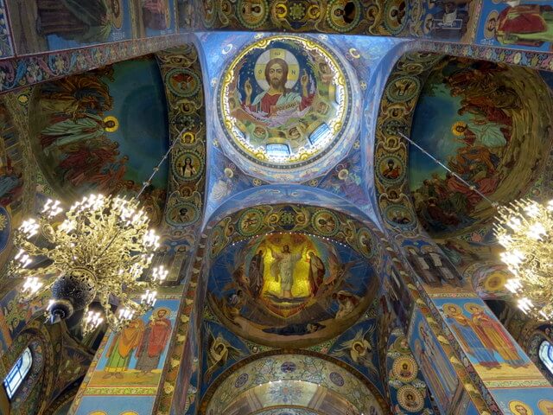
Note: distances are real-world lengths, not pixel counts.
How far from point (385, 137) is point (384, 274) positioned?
12.9 feet

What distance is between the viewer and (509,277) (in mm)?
9953

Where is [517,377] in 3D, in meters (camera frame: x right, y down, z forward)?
(4.17, 2.94, 6.59)

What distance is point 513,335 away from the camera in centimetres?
1073

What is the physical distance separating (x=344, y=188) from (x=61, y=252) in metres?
8.35

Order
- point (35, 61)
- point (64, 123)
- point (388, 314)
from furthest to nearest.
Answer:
point (388, 314), point (64, 123), point (35, 61)

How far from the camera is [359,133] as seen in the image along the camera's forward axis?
38.7ft

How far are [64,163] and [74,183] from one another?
1.88ft

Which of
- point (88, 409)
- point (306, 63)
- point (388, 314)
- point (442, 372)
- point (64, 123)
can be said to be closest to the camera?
point (88, 409)

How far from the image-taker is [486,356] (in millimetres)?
6965

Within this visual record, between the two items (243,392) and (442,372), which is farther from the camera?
(243,392)

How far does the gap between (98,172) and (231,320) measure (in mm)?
6005

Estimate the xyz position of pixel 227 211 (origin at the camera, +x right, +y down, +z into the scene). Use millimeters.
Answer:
(-1452, 116, 11312)

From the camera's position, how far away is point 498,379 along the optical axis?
6535 millimetres

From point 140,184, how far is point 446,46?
8.23 meters

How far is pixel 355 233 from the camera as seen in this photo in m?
11.4

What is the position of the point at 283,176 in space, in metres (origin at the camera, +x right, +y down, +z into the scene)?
(0.24, -0.99, 12.27)

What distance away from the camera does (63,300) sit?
189 inches

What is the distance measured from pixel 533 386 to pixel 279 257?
8036 mm

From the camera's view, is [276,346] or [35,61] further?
[276,346]

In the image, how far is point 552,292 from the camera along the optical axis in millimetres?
5480

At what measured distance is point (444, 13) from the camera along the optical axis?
263 inches

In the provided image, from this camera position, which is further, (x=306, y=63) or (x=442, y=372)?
(x=306, y=63)
